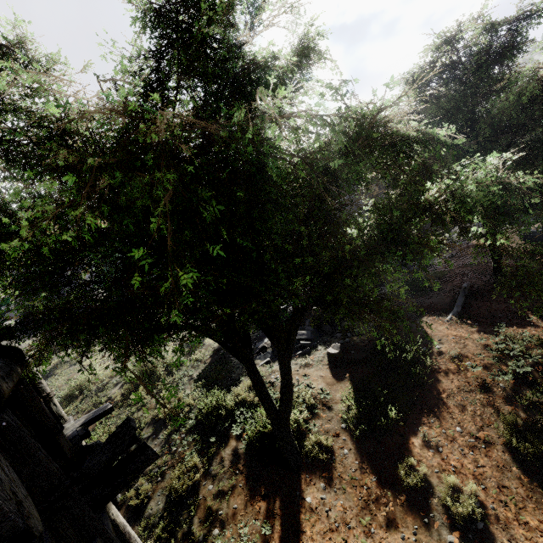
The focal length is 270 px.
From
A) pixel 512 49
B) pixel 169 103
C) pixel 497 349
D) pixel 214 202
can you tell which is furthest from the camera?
pixel 497 349

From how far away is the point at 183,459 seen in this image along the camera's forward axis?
7.24 metres

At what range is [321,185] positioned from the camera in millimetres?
3145

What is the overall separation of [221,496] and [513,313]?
10135mm

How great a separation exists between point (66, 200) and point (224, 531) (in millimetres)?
6973

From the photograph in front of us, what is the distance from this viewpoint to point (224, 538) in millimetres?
5531

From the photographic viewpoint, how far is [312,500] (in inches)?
224

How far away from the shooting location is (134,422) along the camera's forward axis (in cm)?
443

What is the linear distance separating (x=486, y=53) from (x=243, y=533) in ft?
39.6

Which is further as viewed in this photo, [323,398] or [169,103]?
[323,398]

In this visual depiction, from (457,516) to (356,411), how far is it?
2.64 m

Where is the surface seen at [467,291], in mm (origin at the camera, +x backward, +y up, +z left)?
(-10094, -741, -7271)

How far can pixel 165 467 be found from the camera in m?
7.16

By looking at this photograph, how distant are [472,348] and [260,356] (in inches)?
275

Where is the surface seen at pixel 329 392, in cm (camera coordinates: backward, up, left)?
(-776, -346, -166)

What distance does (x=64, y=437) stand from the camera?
4.69 m

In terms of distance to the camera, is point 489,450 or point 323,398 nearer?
point 489,450

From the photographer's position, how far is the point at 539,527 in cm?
454

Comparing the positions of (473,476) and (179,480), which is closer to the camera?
(473,476)

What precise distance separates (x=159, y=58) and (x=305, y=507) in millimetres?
8522

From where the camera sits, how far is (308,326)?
11328mm

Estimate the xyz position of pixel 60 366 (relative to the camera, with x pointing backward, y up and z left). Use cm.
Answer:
(-1619, -569, 1257)

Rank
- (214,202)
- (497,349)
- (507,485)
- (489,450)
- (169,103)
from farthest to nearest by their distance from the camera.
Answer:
(497,349) > (489,450) > (507,485) > (169,103) > (214,202)
